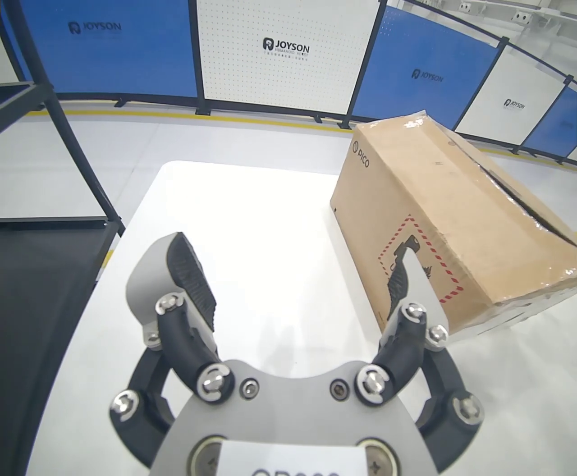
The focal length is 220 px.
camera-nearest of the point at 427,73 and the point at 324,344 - The point at 324,344
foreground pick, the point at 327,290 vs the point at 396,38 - The point at 327,290
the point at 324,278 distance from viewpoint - 339 mm
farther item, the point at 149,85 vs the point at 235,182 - The point at 149,85
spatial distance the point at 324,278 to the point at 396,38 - 2578 mm
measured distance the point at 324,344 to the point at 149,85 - 2380 mm
